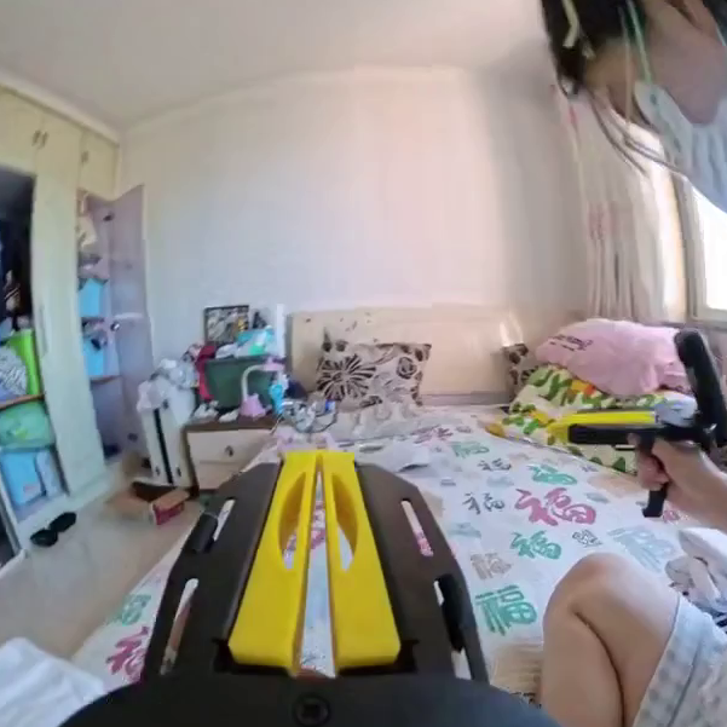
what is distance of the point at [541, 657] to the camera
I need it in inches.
13.4 inches.
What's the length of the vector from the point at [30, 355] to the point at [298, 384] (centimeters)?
Straight line: 176.0 centimeters.
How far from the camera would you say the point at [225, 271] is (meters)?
That's 2.277 meters.
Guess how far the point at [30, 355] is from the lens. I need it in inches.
It's 57.6 inches away.
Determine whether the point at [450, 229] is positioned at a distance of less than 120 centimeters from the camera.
no
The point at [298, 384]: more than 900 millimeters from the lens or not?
yes
